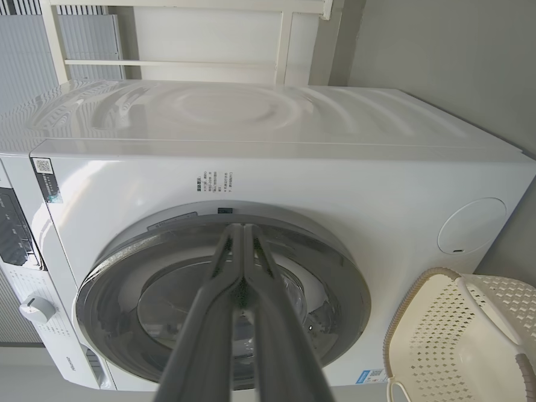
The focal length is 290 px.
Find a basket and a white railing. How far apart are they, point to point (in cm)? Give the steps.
Basket: pixel (485, 345), depth ≈ 48.8 cm
White railing: pixel (286, 5), depth ≈ 90.5 cm
Offset in the image plane ≈ 88.1 cm
Depth offset = 90.5 − 48.8 = 41.7 cm
Total distance = √(offset in the image plane² + depth offset²) = √(88.1² + 41.7²) = 97.5 cm
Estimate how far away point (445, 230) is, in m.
0.415
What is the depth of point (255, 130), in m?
0.417
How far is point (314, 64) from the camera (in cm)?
102.0
